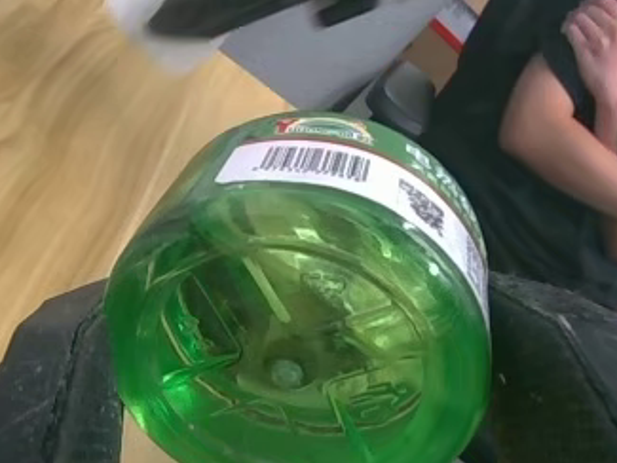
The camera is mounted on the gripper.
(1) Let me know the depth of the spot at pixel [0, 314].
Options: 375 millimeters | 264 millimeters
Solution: 264 millimeters
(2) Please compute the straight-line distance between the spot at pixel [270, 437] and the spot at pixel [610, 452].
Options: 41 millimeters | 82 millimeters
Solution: 41 millimeters
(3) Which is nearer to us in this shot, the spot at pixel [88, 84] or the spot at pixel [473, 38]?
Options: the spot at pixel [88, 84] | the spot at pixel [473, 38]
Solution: the spot at pixel [88, 84]
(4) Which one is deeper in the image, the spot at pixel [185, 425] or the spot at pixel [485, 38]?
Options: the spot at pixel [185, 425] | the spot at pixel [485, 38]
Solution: the spot at pixel [485, 38]
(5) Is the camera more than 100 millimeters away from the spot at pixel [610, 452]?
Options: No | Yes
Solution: No
